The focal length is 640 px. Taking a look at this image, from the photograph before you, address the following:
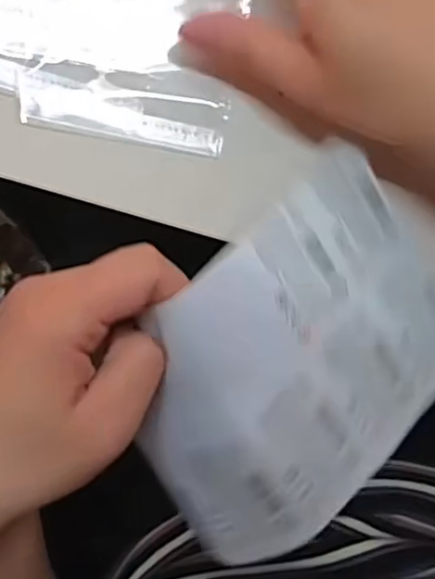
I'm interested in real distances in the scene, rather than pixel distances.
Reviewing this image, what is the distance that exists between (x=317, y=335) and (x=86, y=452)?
10.6 centimetres

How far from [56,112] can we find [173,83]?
55 mm

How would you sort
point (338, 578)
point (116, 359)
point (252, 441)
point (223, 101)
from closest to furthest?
point (116, 359)
point (252, 441)
point (223, 101)
point (338, 578)

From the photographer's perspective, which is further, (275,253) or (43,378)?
(275,253)

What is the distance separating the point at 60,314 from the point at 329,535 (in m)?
0.230

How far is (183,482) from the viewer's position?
0.281 metres

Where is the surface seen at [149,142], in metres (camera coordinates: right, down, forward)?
(-0.031, -0.068, 0.288)

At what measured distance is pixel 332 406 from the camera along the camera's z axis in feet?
0.919

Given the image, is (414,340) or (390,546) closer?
(414,340)

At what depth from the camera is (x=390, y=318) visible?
29.6cm

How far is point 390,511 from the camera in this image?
15.04 inches

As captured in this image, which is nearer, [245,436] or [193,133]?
[245,436]

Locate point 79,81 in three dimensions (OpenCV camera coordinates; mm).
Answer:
(-63, -94, 281)

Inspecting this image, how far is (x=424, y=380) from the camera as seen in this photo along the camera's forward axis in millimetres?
307

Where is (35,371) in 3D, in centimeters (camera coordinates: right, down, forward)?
(-6.2, 2.8, 21.9)

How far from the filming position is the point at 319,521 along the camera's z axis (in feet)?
0.927

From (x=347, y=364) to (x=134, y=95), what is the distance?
0.153m

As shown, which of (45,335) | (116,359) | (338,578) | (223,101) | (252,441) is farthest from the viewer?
(338,578)

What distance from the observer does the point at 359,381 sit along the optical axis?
0.287 metres

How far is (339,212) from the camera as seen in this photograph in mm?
276

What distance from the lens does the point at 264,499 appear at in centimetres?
27.5

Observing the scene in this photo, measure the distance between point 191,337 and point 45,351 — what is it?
5.6 cm

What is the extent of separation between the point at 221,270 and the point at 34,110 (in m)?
0.116
